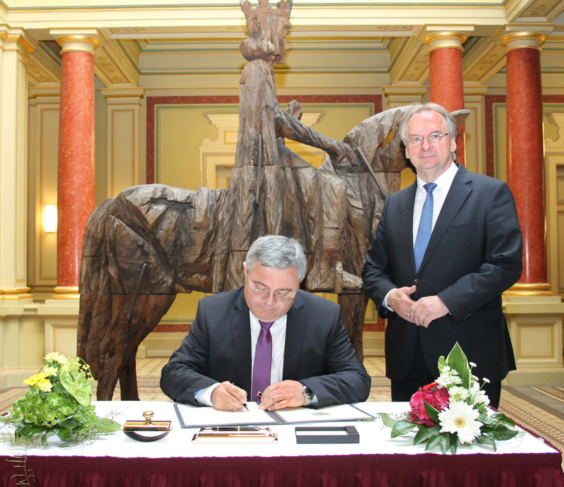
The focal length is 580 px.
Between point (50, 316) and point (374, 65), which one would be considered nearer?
point (50, 316)

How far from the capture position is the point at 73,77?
22.6 ft

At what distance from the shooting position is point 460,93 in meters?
6.75

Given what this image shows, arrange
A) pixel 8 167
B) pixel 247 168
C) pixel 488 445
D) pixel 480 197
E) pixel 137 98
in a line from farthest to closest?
pixel 137 98
pixel 8 167
pixel 247 168
pixel 480 197
pixel 488 445

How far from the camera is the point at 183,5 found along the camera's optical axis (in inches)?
273

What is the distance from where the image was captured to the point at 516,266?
7.45 ft

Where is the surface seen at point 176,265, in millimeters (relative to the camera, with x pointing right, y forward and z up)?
(-714, 3959, -146)

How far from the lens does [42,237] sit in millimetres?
9445

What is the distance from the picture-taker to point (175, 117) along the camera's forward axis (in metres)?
9.59

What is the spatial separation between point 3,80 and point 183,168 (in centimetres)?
314

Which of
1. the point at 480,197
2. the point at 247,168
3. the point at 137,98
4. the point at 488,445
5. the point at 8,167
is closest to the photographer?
the point at 488,445

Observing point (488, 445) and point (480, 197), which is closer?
point (488, 445)

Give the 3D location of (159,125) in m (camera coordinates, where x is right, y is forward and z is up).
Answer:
(-2.00, 9.55, 1.92)

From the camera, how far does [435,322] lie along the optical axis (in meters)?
2.38

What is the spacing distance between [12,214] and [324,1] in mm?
4509

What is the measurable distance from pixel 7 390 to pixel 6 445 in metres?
5.78

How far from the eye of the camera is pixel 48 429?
5.11ft

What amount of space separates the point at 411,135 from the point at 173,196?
1960 millimetres

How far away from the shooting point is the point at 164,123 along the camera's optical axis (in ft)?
31.4

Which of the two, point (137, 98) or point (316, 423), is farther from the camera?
point (137, 98)

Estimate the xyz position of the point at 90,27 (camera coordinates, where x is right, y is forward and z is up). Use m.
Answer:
(-2.27, 6.93, 2.56)

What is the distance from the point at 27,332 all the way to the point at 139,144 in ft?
12.2

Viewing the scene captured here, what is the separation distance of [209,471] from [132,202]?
2.70 metres
